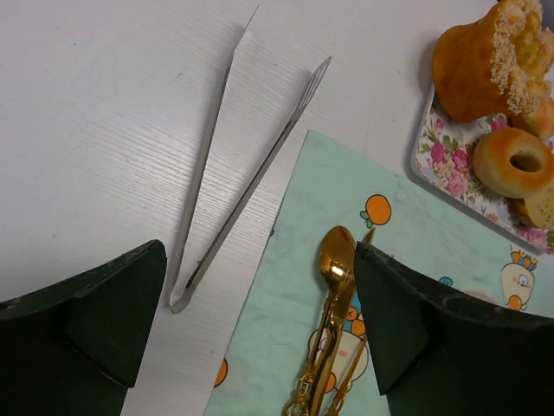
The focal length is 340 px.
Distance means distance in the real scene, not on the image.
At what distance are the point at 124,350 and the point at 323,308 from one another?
0.26 meters

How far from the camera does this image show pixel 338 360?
0.34m

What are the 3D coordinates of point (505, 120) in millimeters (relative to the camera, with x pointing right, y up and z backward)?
(327, 126, -468)

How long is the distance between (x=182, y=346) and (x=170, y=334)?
0.048 feet

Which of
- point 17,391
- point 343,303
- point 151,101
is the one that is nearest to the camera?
point 17,391

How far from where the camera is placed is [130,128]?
0.929 ft

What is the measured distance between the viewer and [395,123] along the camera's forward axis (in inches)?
15.52

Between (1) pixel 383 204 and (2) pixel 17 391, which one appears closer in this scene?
(2) pixel 17 391

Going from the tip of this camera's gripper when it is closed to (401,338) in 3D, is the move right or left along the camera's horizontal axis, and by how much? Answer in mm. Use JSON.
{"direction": "right", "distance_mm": 42}

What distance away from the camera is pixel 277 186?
1.088ft

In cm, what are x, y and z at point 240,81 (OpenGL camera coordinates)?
(-2.9, 12.4, -32.3)

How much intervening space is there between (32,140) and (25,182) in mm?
32

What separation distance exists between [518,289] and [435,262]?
0.538ft

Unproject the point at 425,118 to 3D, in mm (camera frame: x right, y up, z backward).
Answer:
(181, 108, -394)

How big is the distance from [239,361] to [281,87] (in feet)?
0.87

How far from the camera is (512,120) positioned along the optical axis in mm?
464

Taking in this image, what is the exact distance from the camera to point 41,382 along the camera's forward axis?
0.236 ft

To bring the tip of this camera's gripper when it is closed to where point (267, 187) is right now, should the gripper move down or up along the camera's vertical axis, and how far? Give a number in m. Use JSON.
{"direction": "up", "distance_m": 0.039}

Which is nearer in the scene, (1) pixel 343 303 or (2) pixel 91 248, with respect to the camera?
(2) pixel 91 248

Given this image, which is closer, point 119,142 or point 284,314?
point 119,142

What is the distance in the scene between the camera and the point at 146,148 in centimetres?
28.7

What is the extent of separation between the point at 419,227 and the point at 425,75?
7.40 inches

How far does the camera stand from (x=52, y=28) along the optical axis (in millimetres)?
265

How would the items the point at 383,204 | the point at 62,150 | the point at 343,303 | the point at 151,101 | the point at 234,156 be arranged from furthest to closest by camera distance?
the point at 383,204
the point at 343,303
the point at 234,156
the point at 151,101
the point at 62,150

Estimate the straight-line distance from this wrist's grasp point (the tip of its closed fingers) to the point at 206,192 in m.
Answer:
0.17

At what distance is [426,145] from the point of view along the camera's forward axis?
40.9 cm

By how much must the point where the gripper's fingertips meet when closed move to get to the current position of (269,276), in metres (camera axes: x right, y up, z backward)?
(0.005, -0.045, -0.174)
